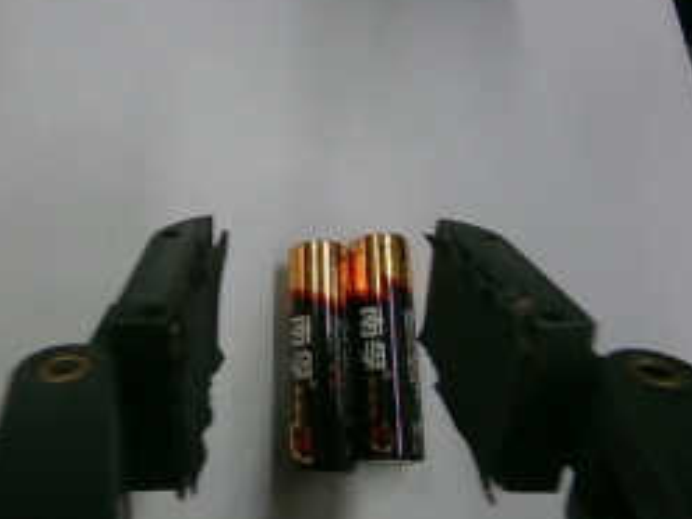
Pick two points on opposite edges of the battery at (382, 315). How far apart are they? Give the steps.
True size: about 4.9 cm
Opposite edges: (378, 235), (390, 460)
Size in the image = sqrt((390 - 378)^2 + (460 - 235)^2) = 225 px
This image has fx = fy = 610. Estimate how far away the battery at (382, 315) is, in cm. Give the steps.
Distance from the camera = focal length * true size / size in the image = 610 * 4.9 / 225 = 13.3 cm
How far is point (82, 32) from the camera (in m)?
0.171
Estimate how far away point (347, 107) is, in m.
0.168
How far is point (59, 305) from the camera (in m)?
0.141
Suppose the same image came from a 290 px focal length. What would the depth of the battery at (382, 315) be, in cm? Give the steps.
Distance from the camera = focal length * true size / size in the image = 290 * 4.9 / 225 = 6.3 cm
